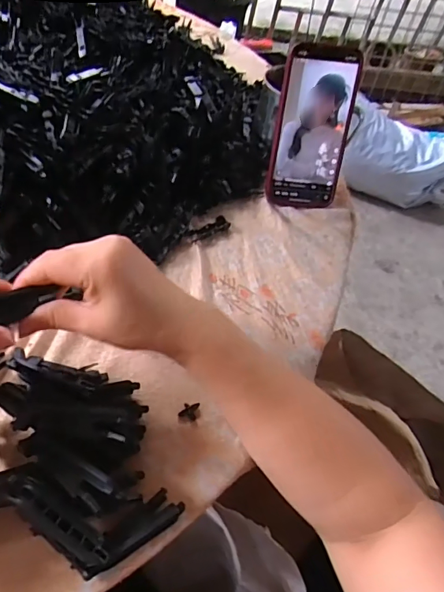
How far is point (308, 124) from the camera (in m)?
0.45
